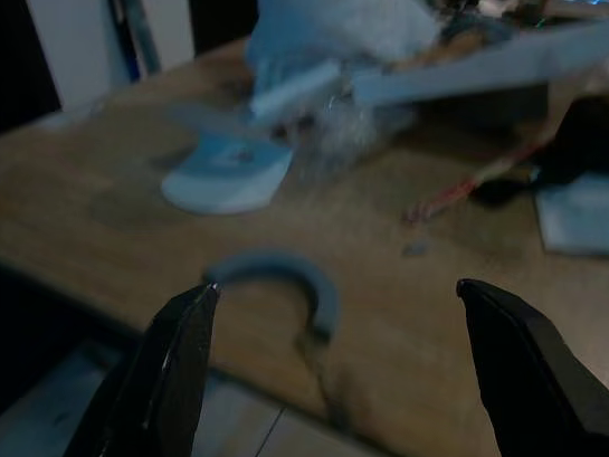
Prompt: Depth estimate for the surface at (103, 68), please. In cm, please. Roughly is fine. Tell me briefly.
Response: Depth: 74 centimeters.

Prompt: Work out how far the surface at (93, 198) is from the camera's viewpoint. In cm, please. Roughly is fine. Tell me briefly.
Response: The surface at (93, 198) sits about 28 centimeters away.

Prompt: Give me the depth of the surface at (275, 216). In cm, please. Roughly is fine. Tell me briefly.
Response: Somewhere near 26 centimeters.

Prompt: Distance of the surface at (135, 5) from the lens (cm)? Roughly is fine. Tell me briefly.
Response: Its depth is about 72 centimeters.

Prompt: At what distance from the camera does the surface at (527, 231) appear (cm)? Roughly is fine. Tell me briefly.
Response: 25 centimeters, roughly.

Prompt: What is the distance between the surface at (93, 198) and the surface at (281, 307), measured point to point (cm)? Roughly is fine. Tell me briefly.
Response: Around 15 centimeters, point to point.

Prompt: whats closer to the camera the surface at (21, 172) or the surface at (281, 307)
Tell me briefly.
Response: I'd say the surface at (281, 307).

